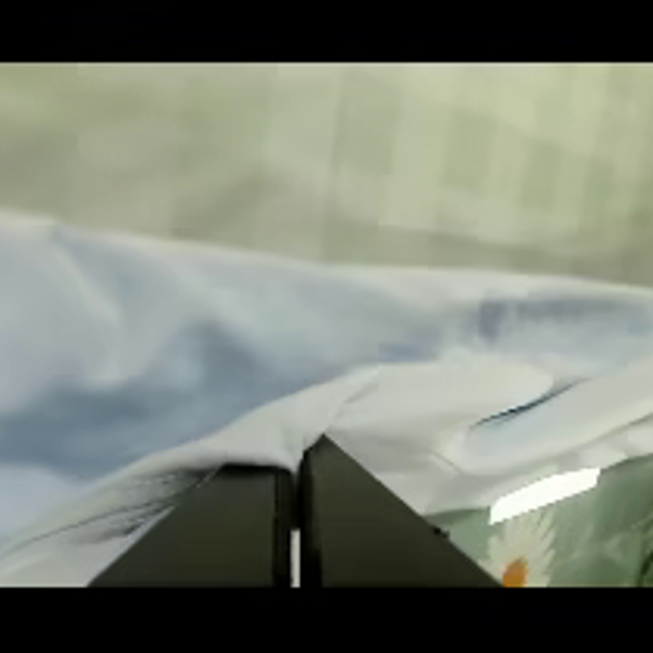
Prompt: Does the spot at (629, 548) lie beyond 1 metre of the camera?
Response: Nope.

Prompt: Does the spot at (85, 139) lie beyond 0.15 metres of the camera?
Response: Yep.

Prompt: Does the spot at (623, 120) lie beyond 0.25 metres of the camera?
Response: Yep.

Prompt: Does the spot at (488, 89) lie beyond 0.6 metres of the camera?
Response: Nope.

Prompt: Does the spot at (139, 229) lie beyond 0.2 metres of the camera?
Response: Yep.

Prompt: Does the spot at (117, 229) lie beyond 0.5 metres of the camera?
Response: Nope.

